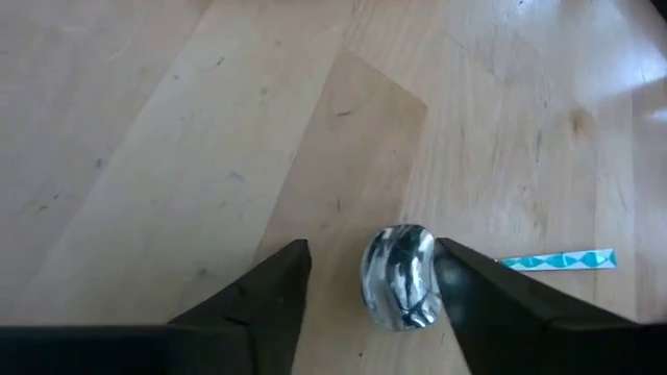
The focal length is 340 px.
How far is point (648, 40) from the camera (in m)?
0.218
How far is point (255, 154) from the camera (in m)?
0.087
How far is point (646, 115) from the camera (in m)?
0.207
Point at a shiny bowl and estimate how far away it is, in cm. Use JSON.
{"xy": [397, 275], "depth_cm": 8.4}
